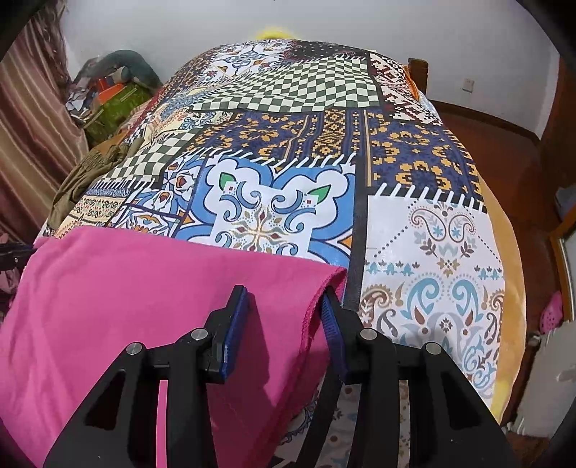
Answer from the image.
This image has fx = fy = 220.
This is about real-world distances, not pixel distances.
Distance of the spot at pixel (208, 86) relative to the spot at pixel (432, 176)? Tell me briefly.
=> Estimated: 47.7 centimetres.
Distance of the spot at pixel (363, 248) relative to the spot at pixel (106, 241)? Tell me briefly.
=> Estimated: 19.2 centimetres.
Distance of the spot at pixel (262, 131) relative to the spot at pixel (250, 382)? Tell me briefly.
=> Estimated: 23.1 centimetres.
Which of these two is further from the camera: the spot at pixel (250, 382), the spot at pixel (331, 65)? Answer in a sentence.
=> It's the spot at pixel (331, 65).
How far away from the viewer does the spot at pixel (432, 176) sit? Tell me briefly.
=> 12.9 centimetres, roughly.
